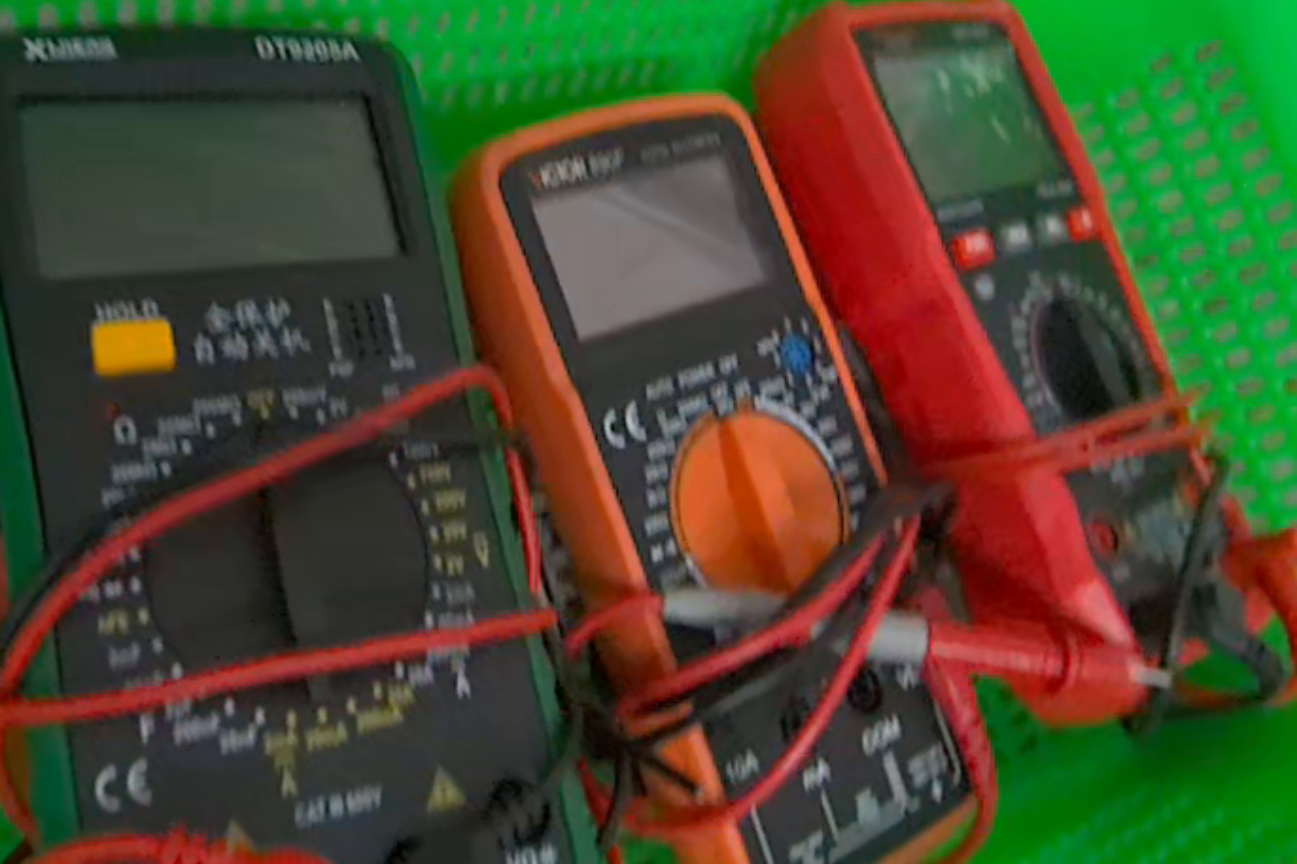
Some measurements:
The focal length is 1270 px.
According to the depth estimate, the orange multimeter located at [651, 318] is 11.0 inches from the camera.
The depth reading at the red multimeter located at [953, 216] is 11.9 inches.
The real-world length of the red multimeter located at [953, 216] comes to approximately 6.0 inches.
